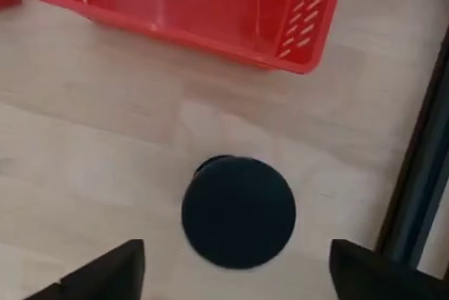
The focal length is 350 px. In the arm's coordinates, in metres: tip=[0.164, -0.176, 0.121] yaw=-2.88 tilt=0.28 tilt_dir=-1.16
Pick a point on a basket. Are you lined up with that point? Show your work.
Basket: at (263, 32)
Spot straight below the gripper: (230, 230)
Offset right in the picture ~ 0.023 m
Offset up in the picture ~ 0.114 m
Picture right, in the arm's axes = (cos(yaw), sin(yaw)) = (cos(-2.88), sin(-2.88)) = (-0.966, -0.259)
Picture up, in the arm's axes = (-sin(yaw), cos(yaw)) = (0.259, -0.966)
Move = offset right * picture right + offset up * picture up = 0.023 * (-0.966, -0.259) + 0.114 * (0.259, -0.966) = (0.007, -0.116) m
Goal = tip + move = (0.164, -0.176) + (0.007, -0.116) = (0.171, -0.292) m
Distance to move = sqrt(0.007**2 + (-0.116)**2) = 0.116 m
Lined up (within 0.02 m)? 0.116 >= 0.02, so no
